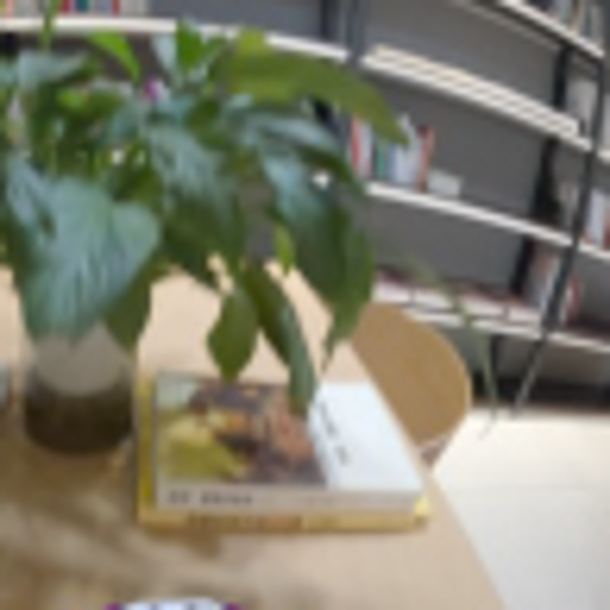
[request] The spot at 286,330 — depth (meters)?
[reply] around 0.343 m
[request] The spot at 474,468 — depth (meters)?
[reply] around 1.885 m
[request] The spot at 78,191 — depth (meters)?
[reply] around 0.250 m
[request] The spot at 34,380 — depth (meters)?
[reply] around 0.380 m
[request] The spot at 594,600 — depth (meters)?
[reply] around 1.338 m
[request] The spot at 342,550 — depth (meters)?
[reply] around 0.356 m
